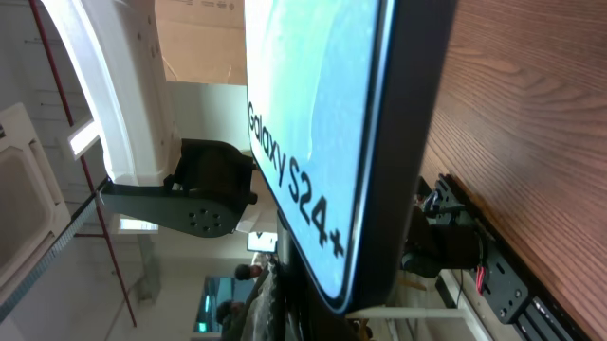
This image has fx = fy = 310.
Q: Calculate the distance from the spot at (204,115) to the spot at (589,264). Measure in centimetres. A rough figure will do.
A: 313 cm.
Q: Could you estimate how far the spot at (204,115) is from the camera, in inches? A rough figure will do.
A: 122 in.
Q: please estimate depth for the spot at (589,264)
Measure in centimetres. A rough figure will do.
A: 30 cm.
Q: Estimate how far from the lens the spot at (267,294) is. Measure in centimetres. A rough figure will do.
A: 7 cm.
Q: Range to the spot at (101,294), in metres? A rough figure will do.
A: 3.02 m.
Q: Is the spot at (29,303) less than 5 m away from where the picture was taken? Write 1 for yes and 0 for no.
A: 1
